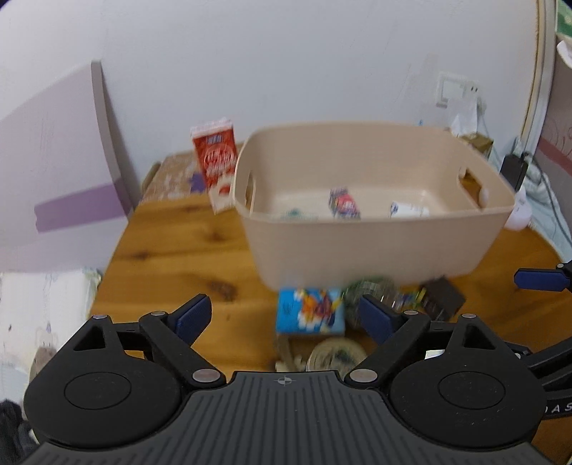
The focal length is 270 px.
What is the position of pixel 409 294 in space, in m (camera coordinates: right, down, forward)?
(0.129, 0.064, 0.251)

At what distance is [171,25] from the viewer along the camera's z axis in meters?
0.385

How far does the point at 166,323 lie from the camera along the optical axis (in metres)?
0.097

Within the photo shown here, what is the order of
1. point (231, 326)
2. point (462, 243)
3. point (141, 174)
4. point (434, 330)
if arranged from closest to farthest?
point (434, 330) → point (462, 243) → point (231, 326) → point (141, 174)

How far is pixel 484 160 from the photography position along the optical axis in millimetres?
257

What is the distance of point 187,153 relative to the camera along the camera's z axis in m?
0.578

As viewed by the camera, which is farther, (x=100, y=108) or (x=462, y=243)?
(x=100, y=108)

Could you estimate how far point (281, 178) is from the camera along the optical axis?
38.9cm

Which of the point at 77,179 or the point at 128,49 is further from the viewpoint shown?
the point at 77,179

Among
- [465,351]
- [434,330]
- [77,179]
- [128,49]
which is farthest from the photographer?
[77,179]

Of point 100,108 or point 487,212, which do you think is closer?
point 487,212

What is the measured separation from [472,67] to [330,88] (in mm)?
403

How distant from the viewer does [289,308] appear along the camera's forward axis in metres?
0.251

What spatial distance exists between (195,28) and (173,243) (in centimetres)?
43.4

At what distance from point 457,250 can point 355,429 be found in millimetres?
243

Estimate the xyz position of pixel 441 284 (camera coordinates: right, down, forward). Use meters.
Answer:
(0.163, 0.054, 0.241)

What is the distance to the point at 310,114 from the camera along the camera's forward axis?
556 millimetres

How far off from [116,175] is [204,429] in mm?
638

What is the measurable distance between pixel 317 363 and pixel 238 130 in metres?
0.520

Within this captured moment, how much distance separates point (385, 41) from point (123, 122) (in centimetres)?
63.2

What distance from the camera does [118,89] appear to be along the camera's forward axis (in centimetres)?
45.7

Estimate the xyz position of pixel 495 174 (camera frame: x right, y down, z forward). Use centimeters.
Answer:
(25.0, -7.1, 23.8)

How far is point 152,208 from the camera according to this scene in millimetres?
429
